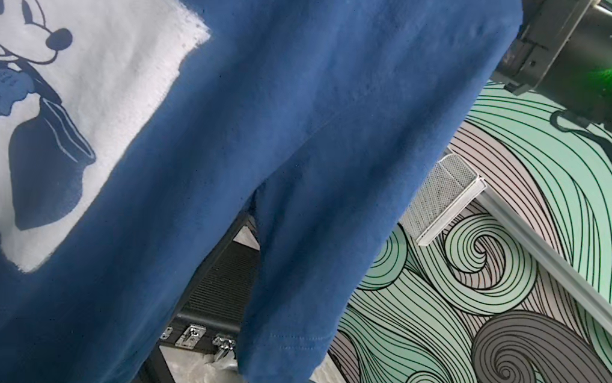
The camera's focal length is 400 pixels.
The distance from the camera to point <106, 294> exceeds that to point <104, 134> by 4.3 cm.
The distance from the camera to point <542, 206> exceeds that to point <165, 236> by 45.3 cm.
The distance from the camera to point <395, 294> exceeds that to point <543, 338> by 17.2 cm.
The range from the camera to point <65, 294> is 27.7 cm.
